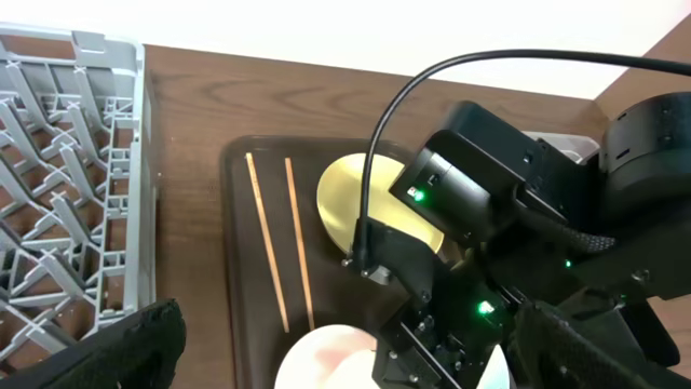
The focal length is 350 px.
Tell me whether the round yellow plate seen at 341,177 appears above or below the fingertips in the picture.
above
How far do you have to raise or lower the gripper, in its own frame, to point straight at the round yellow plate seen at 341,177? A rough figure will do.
5 inches down
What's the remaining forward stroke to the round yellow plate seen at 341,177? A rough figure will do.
15 inches
